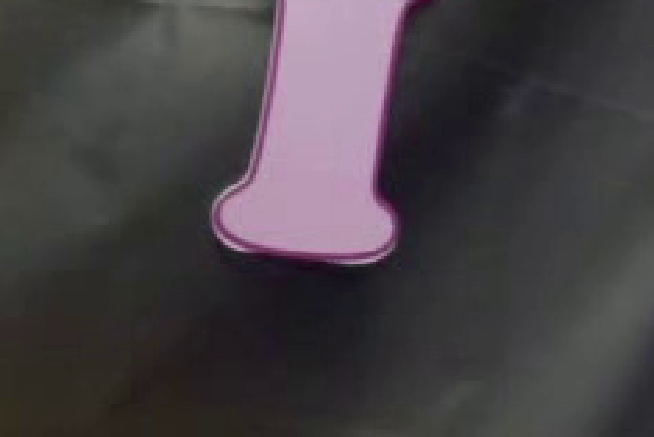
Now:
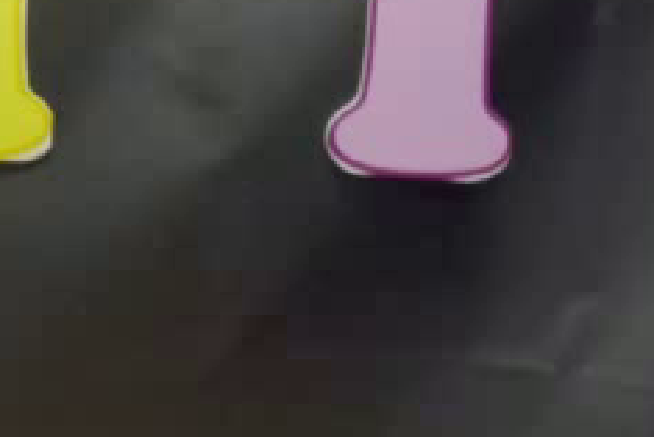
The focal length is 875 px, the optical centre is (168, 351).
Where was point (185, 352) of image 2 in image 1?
[66, 405]
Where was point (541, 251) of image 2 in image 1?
[425, 335]
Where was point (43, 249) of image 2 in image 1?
out of view
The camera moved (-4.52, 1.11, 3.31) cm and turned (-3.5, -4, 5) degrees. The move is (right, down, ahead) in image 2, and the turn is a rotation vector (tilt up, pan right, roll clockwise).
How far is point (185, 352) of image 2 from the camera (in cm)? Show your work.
Match in image 1: (66, 405)
Lens distortion: too large to triangulate
Depth ≈ 69.4 cm
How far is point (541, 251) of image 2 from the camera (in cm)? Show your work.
Match in image 1: (425, 335)
Lens distortion: too large to triangulate
Depth ≈ 69.0 cm
